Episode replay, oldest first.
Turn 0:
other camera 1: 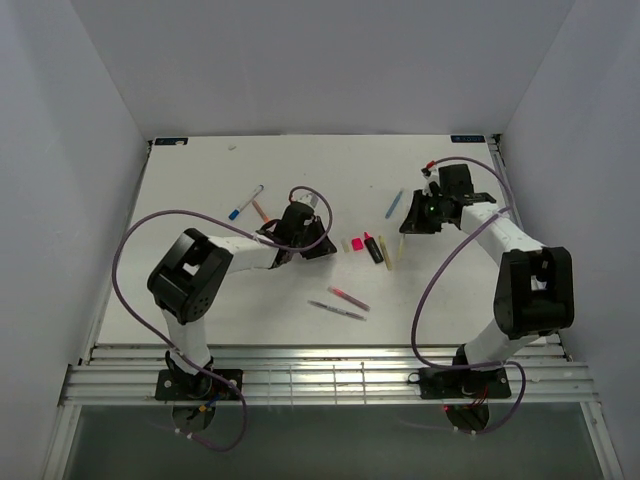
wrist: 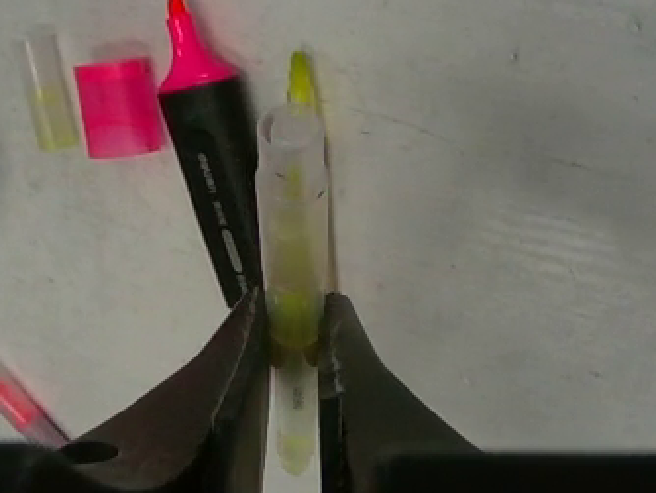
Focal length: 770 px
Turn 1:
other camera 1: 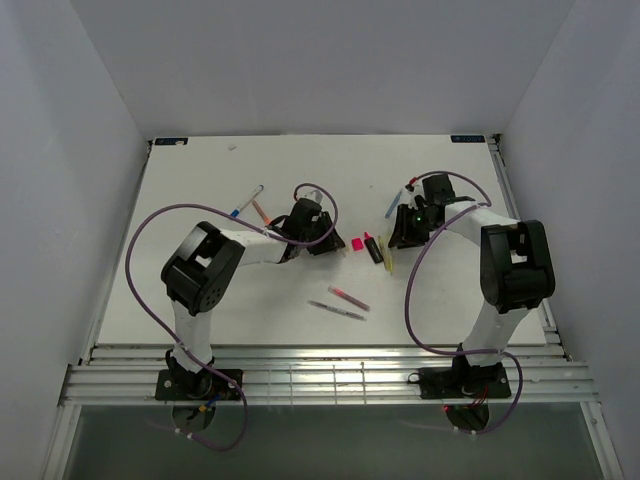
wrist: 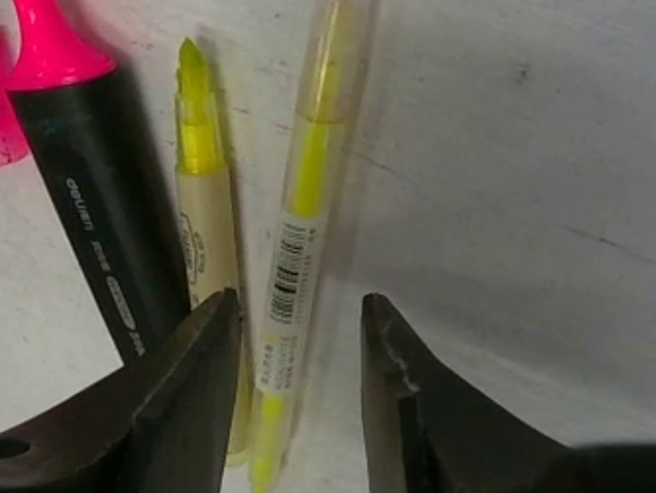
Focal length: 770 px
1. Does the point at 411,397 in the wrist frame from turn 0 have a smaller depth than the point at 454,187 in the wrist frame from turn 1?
yes
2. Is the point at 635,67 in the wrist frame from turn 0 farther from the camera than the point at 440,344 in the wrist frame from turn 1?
yes
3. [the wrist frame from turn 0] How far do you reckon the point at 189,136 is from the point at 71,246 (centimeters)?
8.8
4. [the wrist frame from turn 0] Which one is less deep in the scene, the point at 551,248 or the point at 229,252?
point at 551,248
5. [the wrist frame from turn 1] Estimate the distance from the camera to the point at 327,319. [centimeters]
17.0
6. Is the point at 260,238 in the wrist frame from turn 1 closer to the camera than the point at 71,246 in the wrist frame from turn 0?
yes
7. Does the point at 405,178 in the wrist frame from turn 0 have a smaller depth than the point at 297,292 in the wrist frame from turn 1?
no
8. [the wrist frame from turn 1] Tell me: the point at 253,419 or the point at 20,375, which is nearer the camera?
point at 253,419
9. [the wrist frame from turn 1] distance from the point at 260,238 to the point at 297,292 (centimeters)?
1.6
